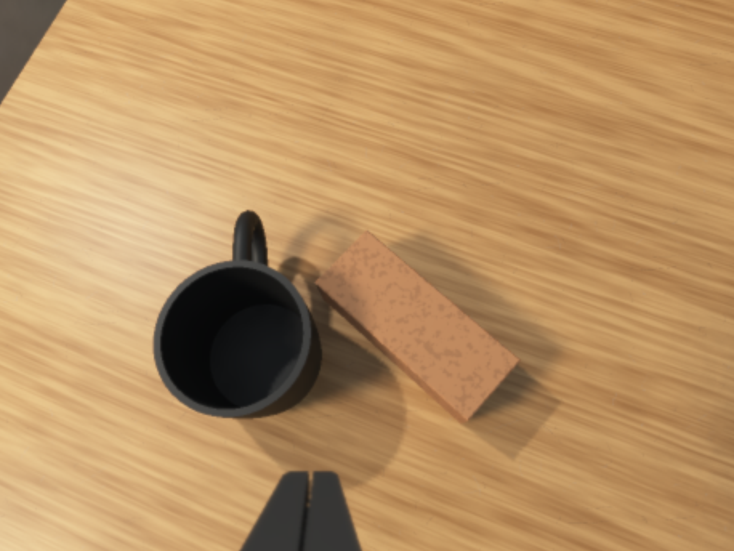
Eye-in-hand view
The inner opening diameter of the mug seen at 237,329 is 70 mm.
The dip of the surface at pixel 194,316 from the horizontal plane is 87°.
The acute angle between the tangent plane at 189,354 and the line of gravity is 4°.
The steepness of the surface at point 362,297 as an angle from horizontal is 0°.
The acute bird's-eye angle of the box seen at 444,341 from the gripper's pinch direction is 43°.
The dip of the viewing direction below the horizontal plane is 72°.
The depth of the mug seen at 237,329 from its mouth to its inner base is 61 mm.
